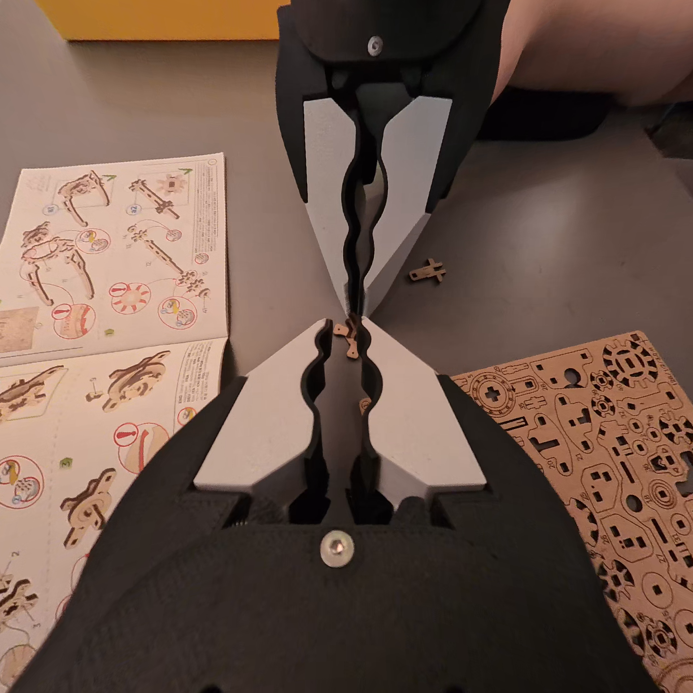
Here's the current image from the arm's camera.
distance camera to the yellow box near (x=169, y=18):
26 cm.
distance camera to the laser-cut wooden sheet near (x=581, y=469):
15 cm.
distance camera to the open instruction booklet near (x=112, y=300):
17 cm.
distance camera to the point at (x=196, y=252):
19 cm.
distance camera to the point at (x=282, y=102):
13 cm.
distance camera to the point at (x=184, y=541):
5 cm.
